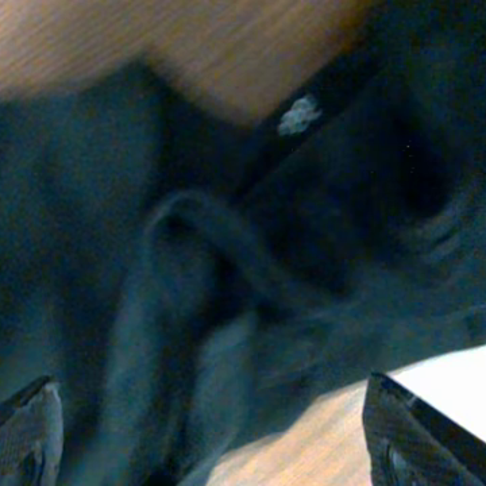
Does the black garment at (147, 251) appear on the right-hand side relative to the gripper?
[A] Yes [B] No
[B]
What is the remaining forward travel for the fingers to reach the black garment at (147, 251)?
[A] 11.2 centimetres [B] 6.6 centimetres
[A]
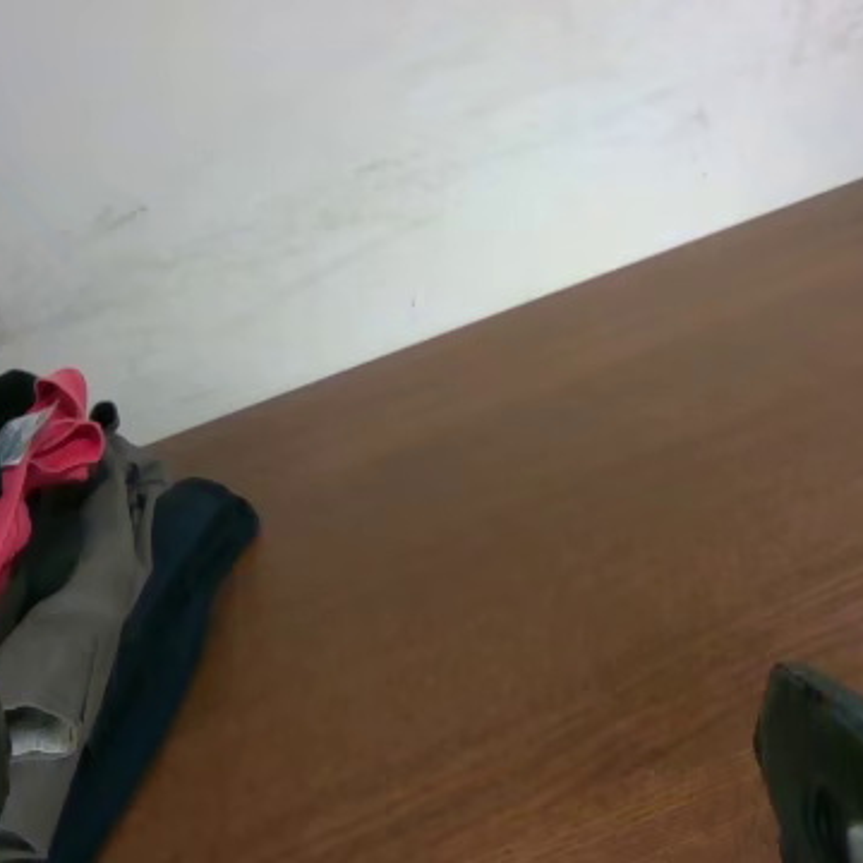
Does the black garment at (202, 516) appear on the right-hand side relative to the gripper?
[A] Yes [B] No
[B]
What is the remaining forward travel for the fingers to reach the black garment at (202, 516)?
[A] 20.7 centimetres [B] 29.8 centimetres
[B]
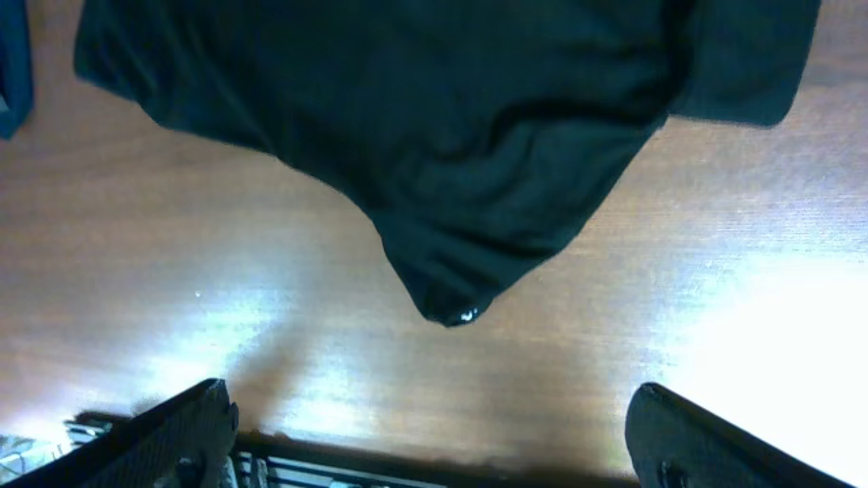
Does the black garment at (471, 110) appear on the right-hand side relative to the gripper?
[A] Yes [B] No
[A]
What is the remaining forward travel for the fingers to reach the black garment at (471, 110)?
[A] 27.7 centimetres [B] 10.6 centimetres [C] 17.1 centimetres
[A]
